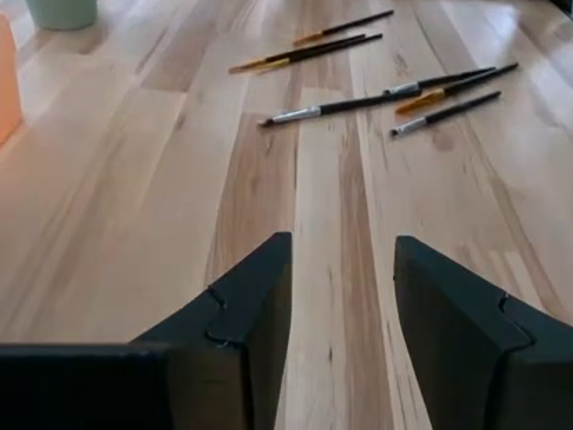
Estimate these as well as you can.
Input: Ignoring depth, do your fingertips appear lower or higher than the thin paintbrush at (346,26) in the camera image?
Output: Lower.
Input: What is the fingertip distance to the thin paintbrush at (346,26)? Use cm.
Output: 42.9 cm.
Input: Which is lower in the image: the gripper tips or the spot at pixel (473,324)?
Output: The spot at pixel (473,324).
